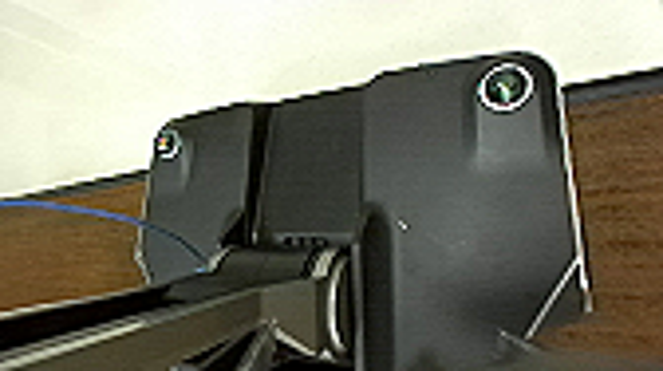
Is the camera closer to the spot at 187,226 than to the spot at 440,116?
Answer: no
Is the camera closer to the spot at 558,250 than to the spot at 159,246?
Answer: yes
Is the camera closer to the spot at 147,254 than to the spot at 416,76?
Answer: no
